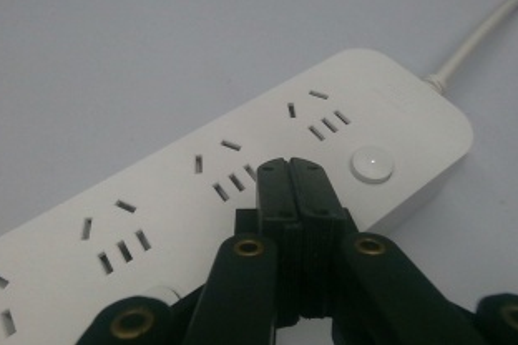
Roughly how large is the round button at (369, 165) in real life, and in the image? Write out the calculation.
Actual size ~ 1.5 cm
Endpoints: (351, 165), (394, 165)
Size in the image = 394 - 351 = 43 px
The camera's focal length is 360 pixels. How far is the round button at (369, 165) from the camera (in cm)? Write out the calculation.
Distance from the camera = focal length * actual size / size in the image = 360 * 1.5 / 43 = 12.6 cm
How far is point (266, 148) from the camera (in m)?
0.132
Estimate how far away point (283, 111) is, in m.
0.141
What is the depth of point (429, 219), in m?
0.149
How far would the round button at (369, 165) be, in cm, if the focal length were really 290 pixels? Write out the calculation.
Distance from the camera = focal length * actual size / size in the image = 290 * 1.5 / 43 = 10.1 cm
